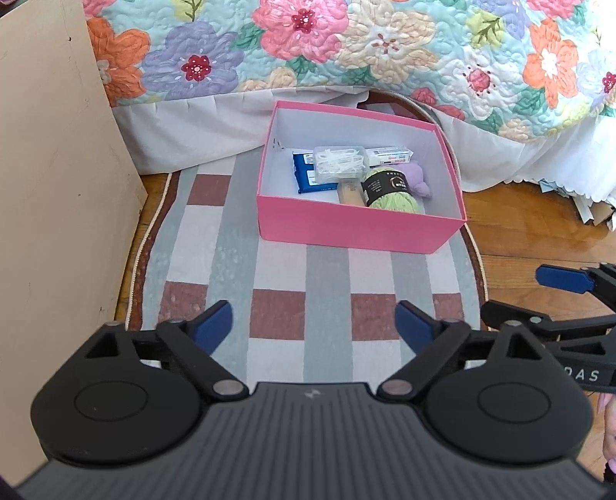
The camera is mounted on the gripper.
1. Give a pixel on a blue packet, and its distance along the optical axis in cm.
(308, 176), 47.4 centimetres
2. Find a rug. Give the pixel, then the depth in cm.
(277, 277), 39.6 centimetres
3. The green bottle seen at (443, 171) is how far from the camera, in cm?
Green bottle not visible.
